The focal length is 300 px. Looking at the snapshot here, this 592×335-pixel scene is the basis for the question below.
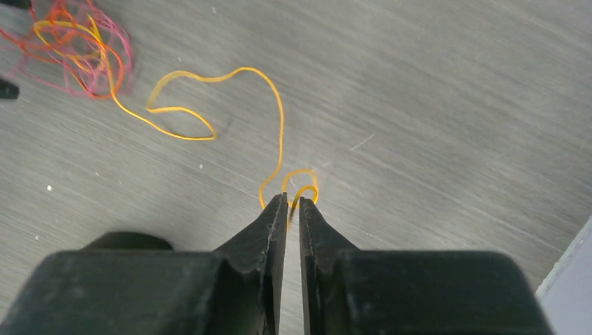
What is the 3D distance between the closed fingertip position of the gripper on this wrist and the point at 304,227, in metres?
0.043

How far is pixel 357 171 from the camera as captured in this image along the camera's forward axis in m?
0.303

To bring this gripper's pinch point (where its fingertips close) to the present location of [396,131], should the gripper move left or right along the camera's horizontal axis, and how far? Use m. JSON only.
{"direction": "right", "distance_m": 0.099}

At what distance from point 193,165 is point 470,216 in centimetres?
28.7

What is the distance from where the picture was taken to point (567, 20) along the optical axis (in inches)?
10.54

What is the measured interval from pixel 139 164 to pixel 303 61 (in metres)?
0.200

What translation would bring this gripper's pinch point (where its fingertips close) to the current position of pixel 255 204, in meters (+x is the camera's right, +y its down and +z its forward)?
(-0.041, 0.020, 0.166)

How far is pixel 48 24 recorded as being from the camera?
29.7 centimetres

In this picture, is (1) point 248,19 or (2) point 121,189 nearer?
(1) point 248,19

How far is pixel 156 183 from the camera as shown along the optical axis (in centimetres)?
31.8

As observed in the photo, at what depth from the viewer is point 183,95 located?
0.301 meters

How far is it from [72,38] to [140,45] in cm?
7.1

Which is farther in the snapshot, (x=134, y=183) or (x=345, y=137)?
(x=134, y=183)

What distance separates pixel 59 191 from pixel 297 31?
0.306 m

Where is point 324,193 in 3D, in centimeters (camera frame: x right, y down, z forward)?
(2.7, 2.6, 30.9)

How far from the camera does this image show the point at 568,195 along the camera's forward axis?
0.962 feet

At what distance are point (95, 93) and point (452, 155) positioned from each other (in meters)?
0.365

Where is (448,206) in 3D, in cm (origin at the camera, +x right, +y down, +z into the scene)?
(15.2, 3.8, 30.3)

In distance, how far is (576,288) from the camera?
0.296 metres

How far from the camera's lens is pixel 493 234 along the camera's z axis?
0.305 metres

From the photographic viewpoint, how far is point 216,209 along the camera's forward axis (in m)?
0.319

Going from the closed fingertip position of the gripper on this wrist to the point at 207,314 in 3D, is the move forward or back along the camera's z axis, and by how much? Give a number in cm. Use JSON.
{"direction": "back", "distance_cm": 11.0}

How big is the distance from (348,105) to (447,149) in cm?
10.6

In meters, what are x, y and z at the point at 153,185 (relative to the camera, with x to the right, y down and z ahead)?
(-0.154, 0.018, 0.319)
